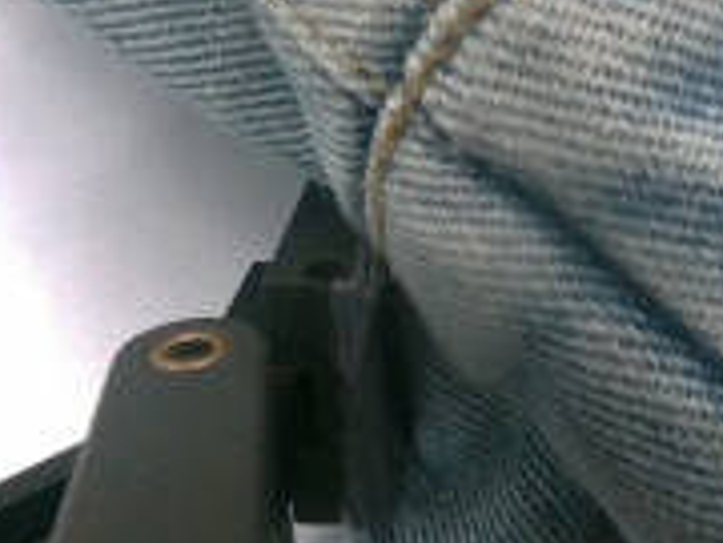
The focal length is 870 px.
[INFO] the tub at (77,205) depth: Can't see any tub.
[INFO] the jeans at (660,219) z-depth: 62 mm.
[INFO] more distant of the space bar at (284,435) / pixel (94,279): Not in this picture.
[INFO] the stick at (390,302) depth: No stick in this image.
